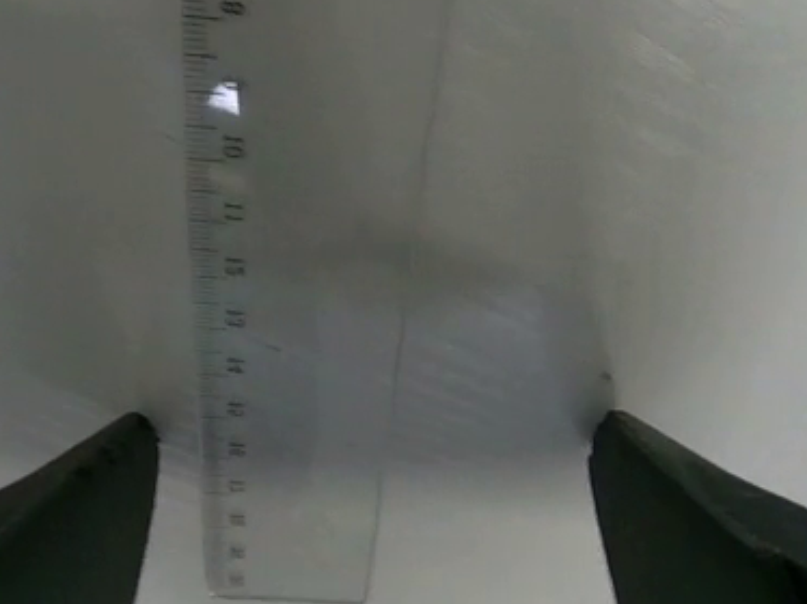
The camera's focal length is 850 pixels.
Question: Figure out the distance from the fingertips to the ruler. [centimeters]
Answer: 1.4

